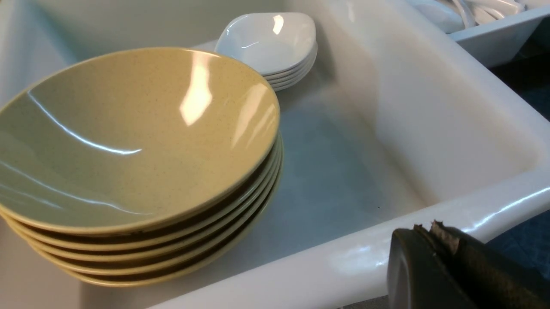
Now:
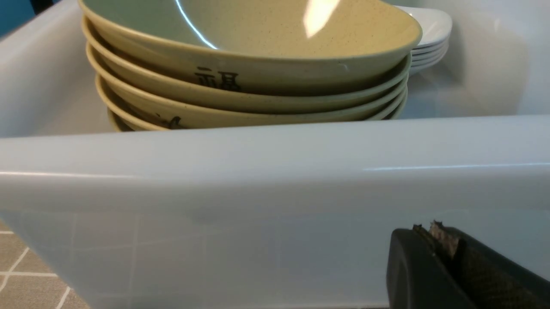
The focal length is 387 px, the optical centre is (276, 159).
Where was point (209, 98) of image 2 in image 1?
[127, 248]
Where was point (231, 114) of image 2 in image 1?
[148, 254]
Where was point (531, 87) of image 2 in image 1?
[382, 94]
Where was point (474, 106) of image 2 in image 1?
[348, 101]
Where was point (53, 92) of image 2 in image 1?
out of view
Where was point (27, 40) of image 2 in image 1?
out of view
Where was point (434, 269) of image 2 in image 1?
on the gripper
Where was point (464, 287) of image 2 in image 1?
on the gripper
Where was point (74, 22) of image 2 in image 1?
out of view
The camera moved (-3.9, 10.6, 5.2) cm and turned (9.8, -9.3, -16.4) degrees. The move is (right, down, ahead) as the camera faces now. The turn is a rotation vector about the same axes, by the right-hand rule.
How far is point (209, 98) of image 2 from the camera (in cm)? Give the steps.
Match in image 1: (127, 248)
Lens distortion: small
Corrected for the turn = (127, 248) rotated by (-9.8, 9.3, 16.4) degrees = (162, 276)
Shift in y = 276 - 98 = 178 px
Pixels from centre = 276 - 159 = 117 px
Depth = (focal length × move down - pixels from centre × move ahead) / shift = (387 × 10.6 - 117 × 5.2) / 178 = (4102.2 - 608.4) / 178 = 3493.8 / 178 = 19.6 cm
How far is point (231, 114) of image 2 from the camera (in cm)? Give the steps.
Match in image 1: (148, 254)
Lens distortion: small
Corrected for the turn = (148, 254) rotated by (-9.8, 9.3, 16.4) degrees = (179, 289)
Shift in y = 289 - 114 = 175 px
Pixels from centre = 289 - 159 = 130 px
Depth = (focal length × move down - pixels from centre × move ahead) / shift = (387 × 10.6 - 130 × 5.2) / 175 = (4102.2 - 676) / 175 = 3426.2 / 175 = 19.6 cm
